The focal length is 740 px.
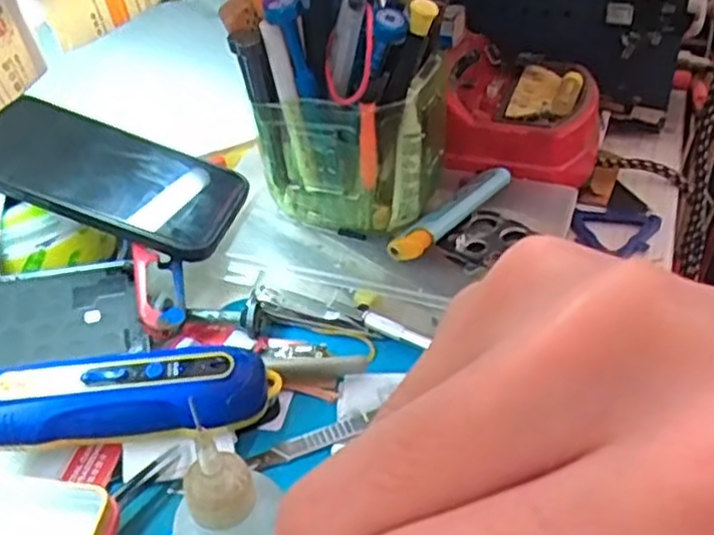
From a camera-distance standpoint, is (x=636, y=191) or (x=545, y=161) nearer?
(x=545, y=161)

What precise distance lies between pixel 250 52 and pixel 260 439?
17.0 cm

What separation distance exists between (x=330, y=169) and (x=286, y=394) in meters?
0.110

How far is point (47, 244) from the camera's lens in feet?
1.246

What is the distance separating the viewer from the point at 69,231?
1.252ft

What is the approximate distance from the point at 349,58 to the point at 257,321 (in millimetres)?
135

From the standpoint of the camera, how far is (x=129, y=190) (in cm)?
38.4

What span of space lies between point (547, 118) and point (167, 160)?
0.214 meters

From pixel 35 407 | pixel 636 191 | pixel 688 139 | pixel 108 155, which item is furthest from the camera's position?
pixel 688 139

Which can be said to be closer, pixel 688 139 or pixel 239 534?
pixel 239 534

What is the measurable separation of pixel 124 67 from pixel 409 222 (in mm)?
303

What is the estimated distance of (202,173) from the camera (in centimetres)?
41.0

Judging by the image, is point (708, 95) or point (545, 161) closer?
point (545, 161)

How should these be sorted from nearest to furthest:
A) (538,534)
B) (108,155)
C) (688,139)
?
(538,534) → (108,155) → (688,139)

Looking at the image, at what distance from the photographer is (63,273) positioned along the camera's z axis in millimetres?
371

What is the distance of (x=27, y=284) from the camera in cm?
36.4

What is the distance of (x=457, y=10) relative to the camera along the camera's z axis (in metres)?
0.446

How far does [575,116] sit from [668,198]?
8.4cm

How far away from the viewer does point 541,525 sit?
0.291ft

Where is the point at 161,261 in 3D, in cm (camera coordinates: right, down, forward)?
(-9.9, -0.3, 37.6)

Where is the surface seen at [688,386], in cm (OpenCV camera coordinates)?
(4.0, 1.4, 9.1)

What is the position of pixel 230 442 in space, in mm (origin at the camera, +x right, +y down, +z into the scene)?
(-53, 74, 315)

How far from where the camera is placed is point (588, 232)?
0.419m
